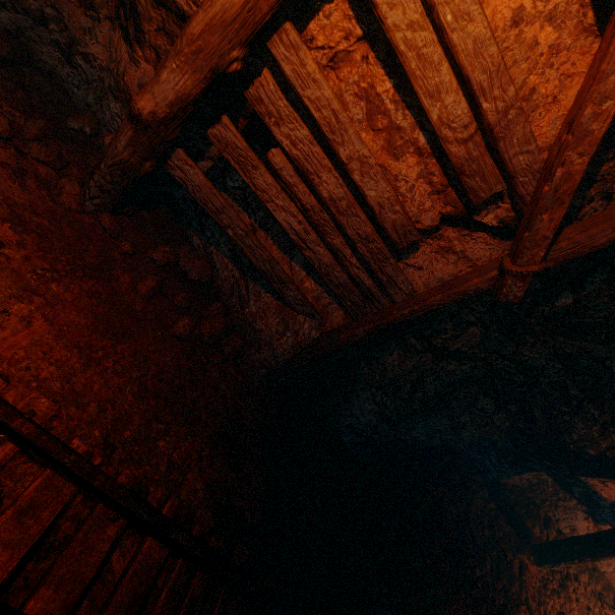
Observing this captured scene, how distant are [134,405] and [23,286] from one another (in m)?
1.21

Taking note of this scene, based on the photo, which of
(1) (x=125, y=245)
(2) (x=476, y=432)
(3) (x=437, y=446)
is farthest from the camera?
(3) (x=437, y=446)

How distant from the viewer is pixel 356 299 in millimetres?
3456

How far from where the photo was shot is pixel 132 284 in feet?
10.4

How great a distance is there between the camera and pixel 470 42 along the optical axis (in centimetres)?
214

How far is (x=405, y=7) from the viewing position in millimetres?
2107

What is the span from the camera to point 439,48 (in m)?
2.19

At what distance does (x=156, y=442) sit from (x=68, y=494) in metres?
0.72

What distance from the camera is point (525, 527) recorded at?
5449 mm

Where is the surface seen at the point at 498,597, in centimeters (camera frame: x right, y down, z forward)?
(243, 368, 413)

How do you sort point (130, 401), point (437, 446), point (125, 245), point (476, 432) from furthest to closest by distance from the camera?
point (437, 446), point (476, 432), point (125, 245), point (130, 401)

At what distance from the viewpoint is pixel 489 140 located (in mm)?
2450

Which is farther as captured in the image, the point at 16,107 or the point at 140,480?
the point at 16,107

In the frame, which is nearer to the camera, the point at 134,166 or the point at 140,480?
the point at 140,480

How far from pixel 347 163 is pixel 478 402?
3.77m

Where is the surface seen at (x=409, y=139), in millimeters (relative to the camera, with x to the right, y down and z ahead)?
(838, -1383, 2714)

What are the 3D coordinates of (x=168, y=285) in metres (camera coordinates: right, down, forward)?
(-1.51, -0.24, 3.49)

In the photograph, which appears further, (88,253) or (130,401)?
(88,253)

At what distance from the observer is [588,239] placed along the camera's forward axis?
241 centimetres

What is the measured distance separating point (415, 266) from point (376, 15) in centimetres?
196

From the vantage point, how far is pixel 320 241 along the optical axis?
3.18m

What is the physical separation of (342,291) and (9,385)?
276cm

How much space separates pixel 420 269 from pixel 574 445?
12.0ft
